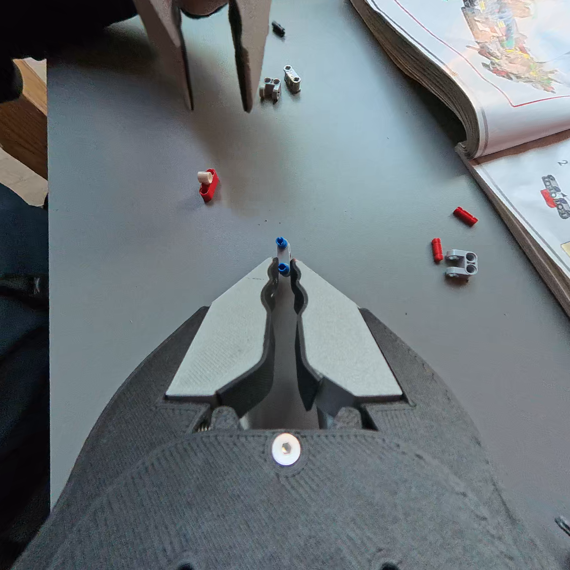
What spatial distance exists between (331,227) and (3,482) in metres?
0.32

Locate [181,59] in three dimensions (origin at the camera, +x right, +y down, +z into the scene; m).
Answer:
(-0.051, -0.111, 0.118)

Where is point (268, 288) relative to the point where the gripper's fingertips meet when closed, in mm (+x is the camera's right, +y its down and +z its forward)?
(-7, 15, -44)

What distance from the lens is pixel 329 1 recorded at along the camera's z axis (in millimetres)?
241

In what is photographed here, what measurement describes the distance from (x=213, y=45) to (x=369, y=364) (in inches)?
12.49

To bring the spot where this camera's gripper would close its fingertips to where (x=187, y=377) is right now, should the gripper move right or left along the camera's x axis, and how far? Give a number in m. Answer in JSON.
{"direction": "left", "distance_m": 0.028}

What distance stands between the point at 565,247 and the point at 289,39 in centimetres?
28.2

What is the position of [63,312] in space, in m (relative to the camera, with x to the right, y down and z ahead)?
(-0.150, 0.019, 0.162)

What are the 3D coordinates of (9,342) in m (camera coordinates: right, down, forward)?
(-0.209, 0.044, 0.181)

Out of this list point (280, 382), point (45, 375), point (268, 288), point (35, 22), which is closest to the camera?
point (268, 288)

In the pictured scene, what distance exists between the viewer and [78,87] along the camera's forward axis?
22.6 centimetres

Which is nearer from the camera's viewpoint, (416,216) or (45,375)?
(416,216)

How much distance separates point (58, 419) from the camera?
0.14 meters

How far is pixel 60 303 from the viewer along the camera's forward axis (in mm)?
164

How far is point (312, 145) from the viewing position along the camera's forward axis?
19.1 centimetres

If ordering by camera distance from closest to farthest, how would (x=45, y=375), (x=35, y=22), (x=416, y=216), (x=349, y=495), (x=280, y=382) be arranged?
(x=349, y=495), (x=280, y=382), (x=416, y=216), (x=45, y=375), (x=35, y=22)

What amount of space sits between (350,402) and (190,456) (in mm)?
40

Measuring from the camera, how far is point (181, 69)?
12.1 centimetres

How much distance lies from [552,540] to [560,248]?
15.3 centimetres

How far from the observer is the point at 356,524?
4.1 cm

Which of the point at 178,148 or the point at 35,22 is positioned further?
the point at 35,22

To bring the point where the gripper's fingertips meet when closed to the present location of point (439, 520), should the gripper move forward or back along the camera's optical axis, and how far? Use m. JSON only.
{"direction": "back", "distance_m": 0.112}

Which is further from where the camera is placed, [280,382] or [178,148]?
[178,148]

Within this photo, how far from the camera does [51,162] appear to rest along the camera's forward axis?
0.20 metres

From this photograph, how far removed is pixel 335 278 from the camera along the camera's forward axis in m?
0.16

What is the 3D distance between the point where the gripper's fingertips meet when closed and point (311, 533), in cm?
12.6

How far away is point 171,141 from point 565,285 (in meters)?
0.29
